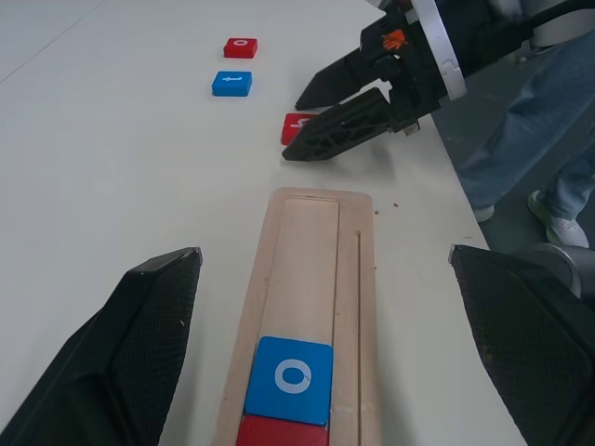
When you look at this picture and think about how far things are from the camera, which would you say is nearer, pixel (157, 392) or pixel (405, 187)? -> pixel (157, 392)
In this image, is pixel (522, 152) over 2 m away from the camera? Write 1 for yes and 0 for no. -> 0
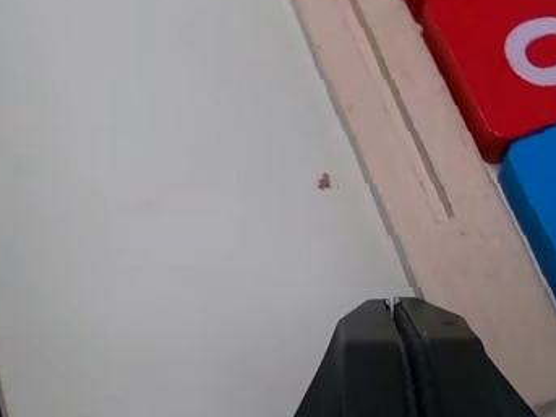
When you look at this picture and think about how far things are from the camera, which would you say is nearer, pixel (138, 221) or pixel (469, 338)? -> pixel (469, 338)
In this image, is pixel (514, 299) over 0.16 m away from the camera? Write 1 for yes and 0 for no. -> 0
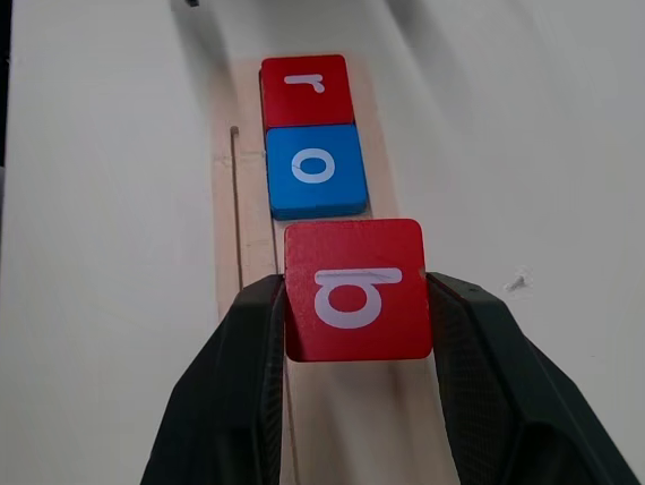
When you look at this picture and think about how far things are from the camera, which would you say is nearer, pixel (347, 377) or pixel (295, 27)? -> pixel (347, 377)
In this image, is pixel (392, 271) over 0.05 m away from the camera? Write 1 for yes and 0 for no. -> 1
